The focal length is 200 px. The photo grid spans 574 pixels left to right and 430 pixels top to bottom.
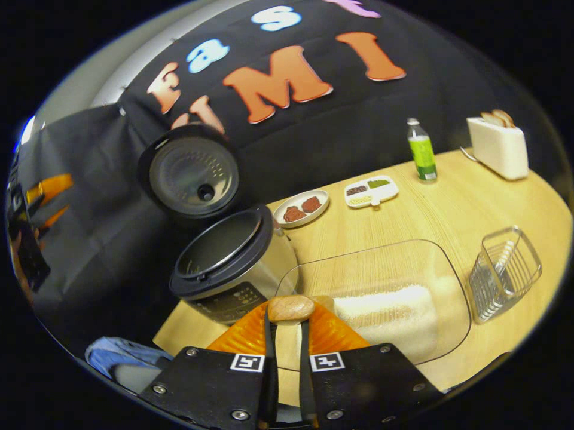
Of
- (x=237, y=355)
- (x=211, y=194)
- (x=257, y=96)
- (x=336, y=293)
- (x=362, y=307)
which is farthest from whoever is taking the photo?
(x=257, y=96)

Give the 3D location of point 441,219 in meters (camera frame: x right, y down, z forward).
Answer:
(0.321, 0.008, 0.303)

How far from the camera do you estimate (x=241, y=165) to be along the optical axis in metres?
0.370

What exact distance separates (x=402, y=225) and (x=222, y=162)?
1.335ft

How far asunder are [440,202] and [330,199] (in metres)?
0.377

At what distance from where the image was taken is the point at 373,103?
0.537m

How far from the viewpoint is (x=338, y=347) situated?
7.2 cm

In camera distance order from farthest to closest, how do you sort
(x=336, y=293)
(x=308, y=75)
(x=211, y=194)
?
(x=308, y=75) → (x=211, y=194) → (x=336, y=293)

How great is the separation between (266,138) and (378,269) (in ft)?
2.274

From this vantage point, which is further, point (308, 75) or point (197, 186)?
point (308, 75)

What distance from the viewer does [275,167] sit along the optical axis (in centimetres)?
81.9

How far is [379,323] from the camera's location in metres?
0.195

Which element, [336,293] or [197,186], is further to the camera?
[197,186]

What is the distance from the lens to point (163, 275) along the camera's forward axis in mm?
832

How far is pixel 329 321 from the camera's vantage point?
100 mm

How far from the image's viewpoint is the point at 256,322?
10.2cm

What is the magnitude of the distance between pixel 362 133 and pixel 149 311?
4.360ft

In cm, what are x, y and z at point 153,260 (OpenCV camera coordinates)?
(-71.6, 27.4, 82.4)

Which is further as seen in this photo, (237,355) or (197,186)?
(197,186)

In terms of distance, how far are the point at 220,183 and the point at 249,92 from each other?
53.7 cm

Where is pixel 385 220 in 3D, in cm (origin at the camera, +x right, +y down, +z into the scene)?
(23.1, 1.2, 40.7)

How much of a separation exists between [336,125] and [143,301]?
1.263 meters

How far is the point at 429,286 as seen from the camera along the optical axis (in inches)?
7.85
